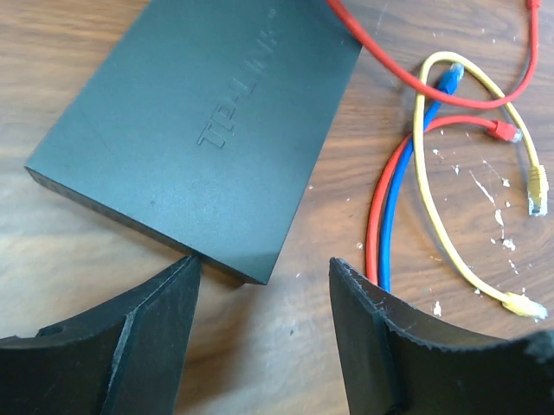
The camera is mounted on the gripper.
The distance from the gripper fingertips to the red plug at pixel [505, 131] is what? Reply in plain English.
The red plug at pixel [505, 131] is 26 centimeters away.

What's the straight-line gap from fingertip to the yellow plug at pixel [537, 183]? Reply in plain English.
roughly 28 centimeters

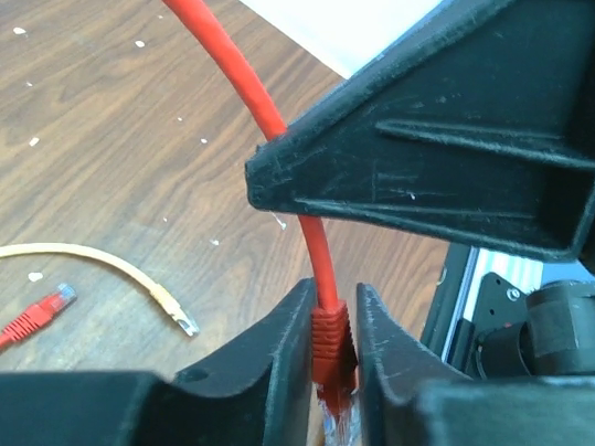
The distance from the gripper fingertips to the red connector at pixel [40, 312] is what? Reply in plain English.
The red connector at pixel [40, 312] is 23 centimeters away.

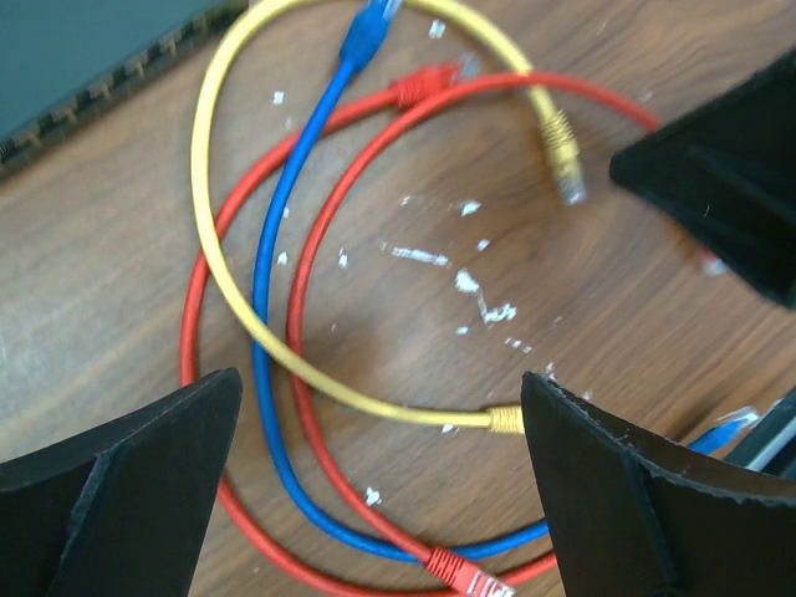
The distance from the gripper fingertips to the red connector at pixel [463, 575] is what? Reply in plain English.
The red connector at pixel [463, 575] is 13 centimeters away.

